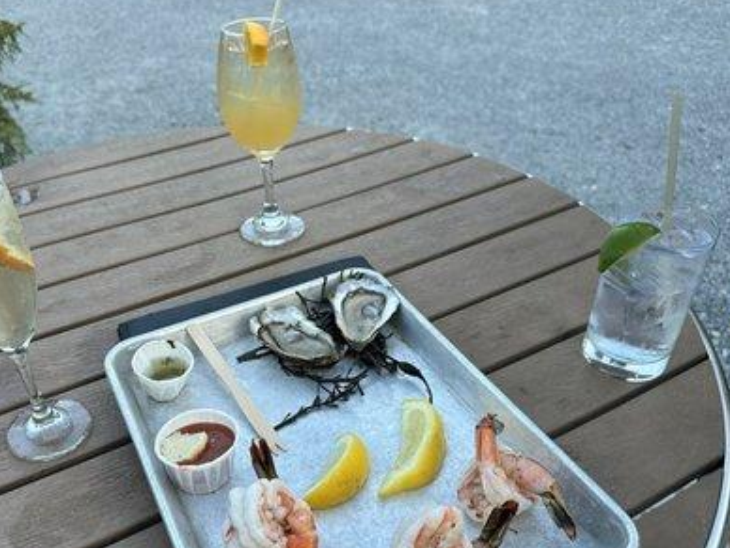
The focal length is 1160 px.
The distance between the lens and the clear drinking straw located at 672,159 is 75.1cm.
